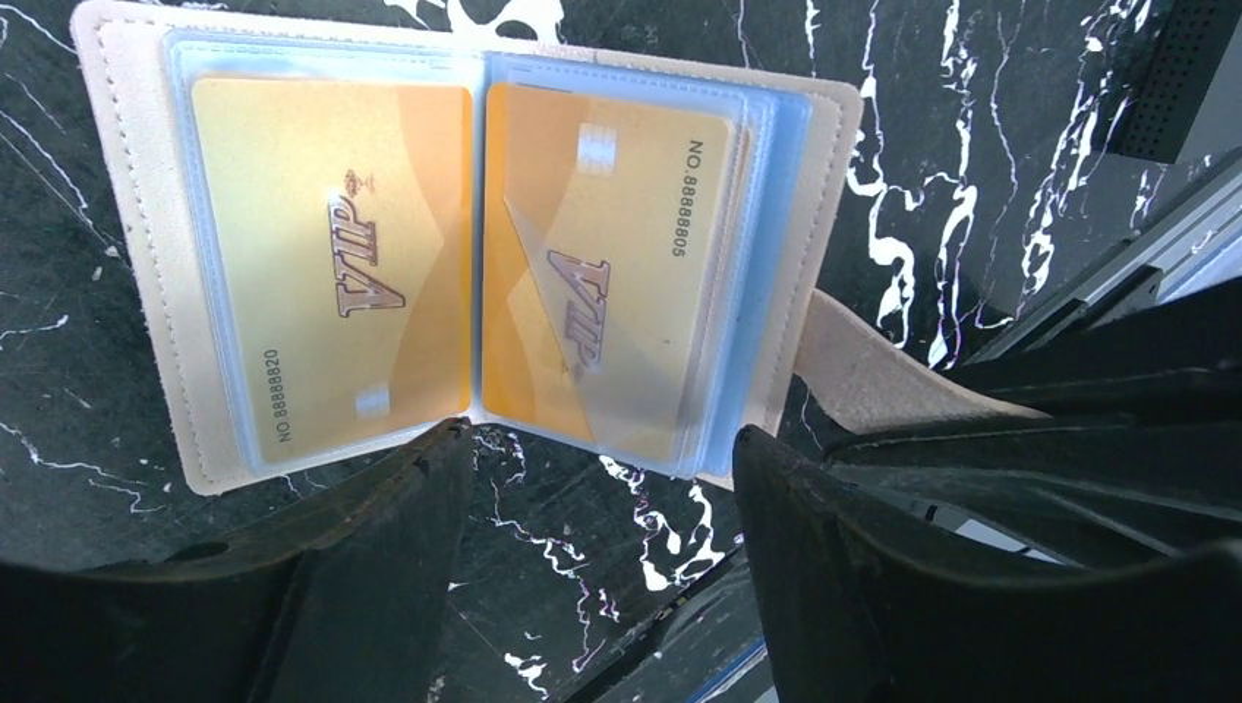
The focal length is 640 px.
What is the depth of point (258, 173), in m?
0.120
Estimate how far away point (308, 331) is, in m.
0.138
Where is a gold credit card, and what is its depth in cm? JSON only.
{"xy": [339, 167], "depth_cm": 12.7}
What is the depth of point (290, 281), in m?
0.131
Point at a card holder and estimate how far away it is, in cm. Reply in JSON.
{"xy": [489, 230], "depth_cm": 15.2}
